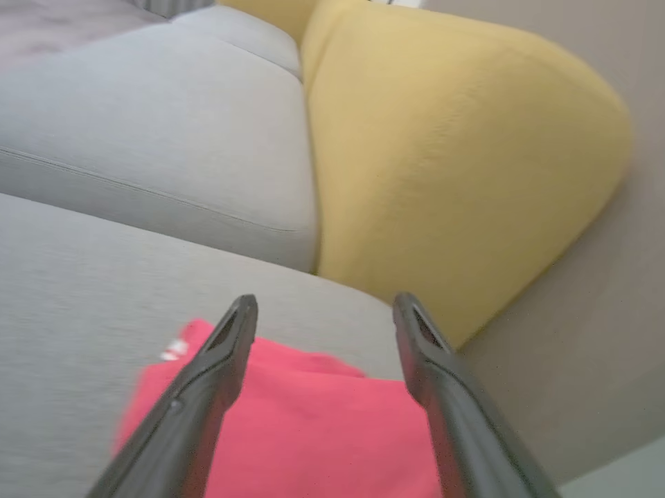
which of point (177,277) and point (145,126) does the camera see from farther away point (145,126)
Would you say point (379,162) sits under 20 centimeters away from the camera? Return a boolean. False
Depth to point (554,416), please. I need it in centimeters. 45.9
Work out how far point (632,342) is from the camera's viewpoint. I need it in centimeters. 39.9
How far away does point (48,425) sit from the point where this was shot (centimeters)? 16.5
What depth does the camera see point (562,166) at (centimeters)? 41.9
